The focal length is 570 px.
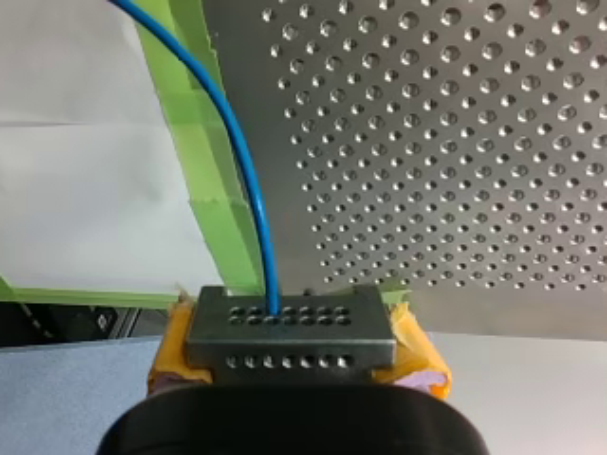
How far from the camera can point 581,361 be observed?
0.81m

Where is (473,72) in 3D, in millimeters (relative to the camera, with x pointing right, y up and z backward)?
(89, 81, -307)

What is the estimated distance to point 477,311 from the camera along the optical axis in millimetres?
455

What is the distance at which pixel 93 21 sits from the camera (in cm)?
32.5

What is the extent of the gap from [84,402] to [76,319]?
429mm

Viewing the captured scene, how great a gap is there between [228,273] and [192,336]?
36.7 centimetres

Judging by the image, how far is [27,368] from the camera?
54.4cm

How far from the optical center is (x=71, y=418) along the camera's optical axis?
1.944ft

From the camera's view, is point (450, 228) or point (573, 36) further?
point (450, 228)

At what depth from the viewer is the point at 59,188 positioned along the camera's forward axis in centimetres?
44.4

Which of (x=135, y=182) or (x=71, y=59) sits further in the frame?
(x=135, y=182)

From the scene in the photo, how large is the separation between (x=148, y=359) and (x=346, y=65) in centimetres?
35.0

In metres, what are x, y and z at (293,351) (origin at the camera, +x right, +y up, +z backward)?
(-0.002, -0.024, -0.111)

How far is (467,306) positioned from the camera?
0.45 meters

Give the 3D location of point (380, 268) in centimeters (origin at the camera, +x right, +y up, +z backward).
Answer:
(5.8, -3.1, -43.6)

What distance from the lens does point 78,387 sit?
561 millimetres

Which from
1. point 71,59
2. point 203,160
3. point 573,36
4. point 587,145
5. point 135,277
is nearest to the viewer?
point 573,36

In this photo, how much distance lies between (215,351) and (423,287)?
0.35m

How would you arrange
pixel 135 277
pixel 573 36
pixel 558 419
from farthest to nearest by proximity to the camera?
pixel 558 419, pixel 135 277, pixel 573 36

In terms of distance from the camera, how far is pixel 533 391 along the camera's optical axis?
33.02 inches

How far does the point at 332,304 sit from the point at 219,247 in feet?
1.10

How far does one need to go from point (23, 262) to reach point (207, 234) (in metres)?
0.21

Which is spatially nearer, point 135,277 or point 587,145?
point 587,145
